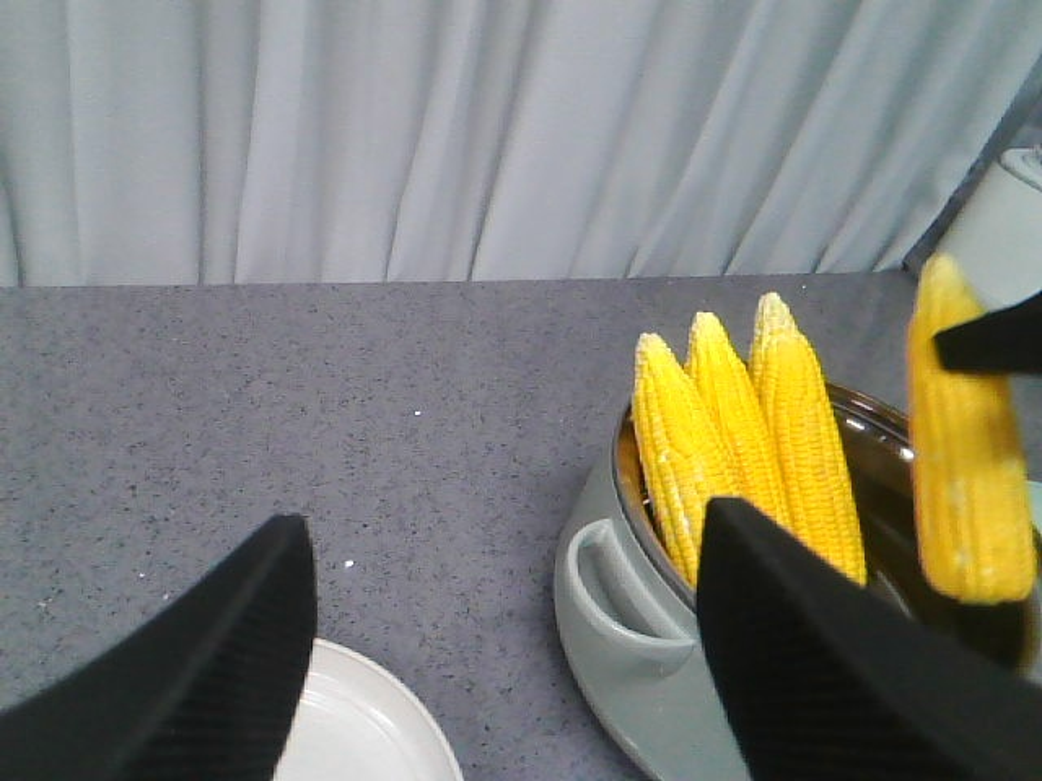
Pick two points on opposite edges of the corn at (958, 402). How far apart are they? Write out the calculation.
Physical span ~ 14.5 cm
Endpoints: (941, 254), (983, 603)
Span in the image = sqrt((983 - 941)**2 + (603 - 254)**2) = 352 px
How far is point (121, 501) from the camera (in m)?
0.490
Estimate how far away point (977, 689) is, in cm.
7.1
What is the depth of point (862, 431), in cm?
50.1
